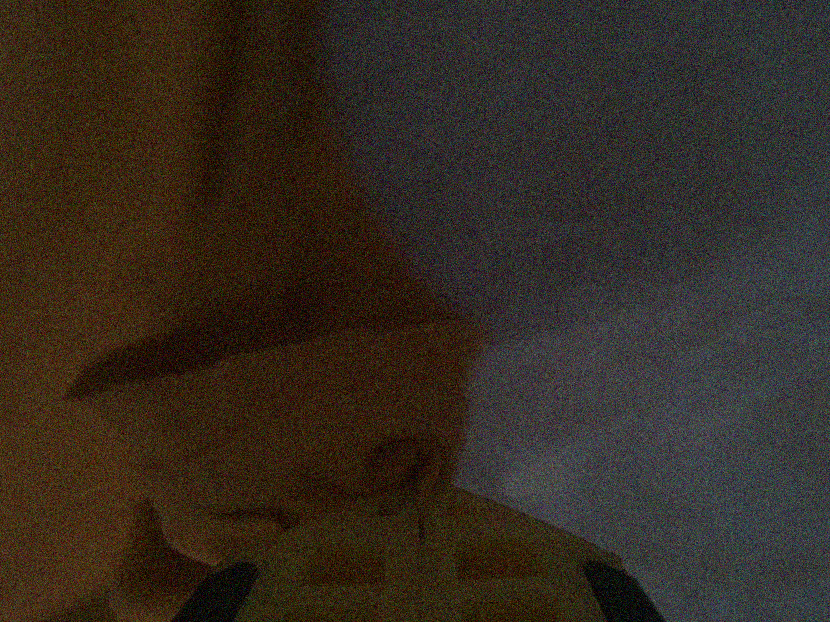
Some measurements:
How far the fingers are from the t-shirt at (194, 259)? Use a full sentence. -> The gap between the jaw tips and the t-shirt at (194, 259) is about 7.4 cm.
